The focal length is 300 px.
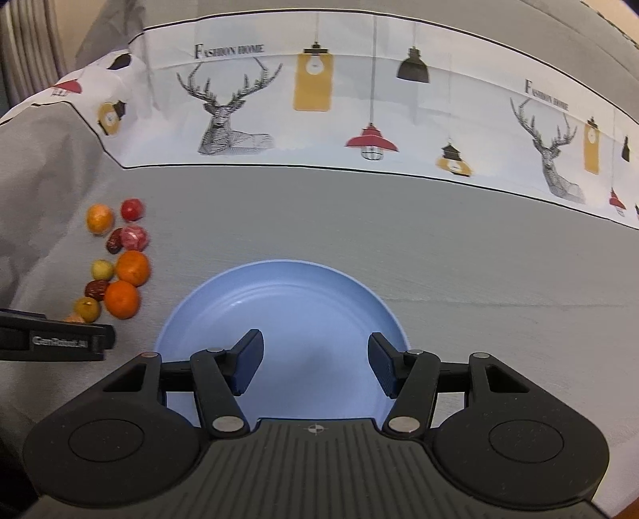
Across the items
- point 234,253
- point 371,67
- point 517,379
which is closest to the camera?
point 517,379

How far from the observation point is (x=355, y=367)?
22.6 cm

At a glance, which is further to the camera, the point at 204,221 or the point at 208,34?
the point at 208,34

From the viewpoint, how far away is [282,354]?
231mm

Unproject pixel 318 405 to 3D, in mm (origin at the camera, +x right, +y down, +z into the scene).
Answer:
(1, 103, 206)

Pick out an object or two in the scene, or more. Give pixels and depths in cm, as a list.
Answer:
- blue plate (280, 295): 26.3 cm

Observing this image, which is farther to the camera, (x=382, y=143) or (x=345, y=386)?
(x=382, y=143)

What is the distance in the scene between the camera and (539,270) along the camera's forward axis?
299 mm

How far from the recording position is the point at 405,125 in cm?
43.5

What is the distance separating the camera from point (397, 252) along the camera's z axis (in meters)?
0.309

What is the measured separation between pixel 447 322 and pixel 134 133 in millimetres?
564

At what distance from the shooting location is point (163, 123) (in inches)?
17.91

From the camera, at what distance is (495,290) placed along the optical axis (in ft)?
0.916

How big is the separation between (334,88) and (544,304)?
44.0 cm

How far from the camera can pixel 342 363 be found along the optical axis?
8.97 inches

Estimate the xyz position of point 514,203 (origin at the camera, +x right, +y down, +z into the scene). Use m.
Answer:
(0.307, -0.099, 0.382)

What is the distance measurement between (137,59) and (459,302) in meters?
0.671

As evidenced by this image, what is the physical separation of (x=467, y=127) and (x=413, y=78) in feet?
0.410
